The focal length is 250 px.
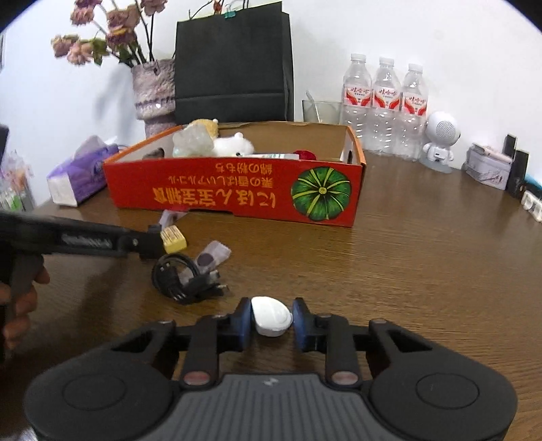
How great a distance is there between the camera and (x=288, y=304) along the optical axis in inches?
7.12

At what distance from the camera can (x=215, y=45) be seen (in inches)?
15.65

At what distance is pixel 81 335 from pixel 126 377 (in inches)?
6.19

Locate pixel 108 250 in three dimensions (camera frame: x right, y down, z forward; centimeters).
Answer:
(-10.8, 0.4, 14.2)

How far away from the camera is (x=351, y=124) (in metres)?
0.484

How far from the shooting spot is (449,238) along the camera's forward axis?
244mm

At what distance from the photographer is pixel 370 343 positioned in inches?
3.29

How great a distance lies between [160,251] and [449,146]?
583 millimetres

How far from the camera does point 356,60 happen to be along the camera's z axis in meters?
0.406

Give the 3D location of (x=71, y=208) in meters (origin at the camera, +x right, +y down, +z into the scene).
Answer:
(-0.358, -0.065, 0.343)

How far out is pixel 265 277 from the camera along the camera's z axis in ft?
0.671

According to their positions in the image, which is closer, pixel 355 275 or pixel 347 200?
pixel 355 275

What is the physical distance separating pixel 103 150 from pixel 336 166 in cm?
41.8

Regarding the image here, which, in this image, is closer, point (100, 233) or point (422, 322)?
point (100, 233)

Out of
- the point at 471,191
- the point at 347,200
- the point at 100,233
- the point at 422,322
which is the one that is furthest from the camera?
the point at 471,191

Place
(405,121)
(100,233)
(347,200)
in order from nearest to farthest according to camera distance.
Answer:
(100,233) < (347,200) < (405,121)

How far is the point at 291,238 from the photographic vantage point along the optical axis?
248 mm

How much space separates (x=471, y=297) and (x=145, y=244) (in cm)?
28.2

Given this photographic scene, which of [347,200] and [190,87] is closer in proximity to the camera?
[347,200]

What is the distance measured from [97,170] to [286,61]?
1.381 ft

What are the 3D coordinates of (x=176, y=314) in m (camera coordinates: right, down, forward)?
(-0.071, 0.052, 0.174)

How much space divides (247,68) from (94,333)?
1.648 feet

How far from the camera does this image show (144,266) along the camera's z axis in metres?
0.218
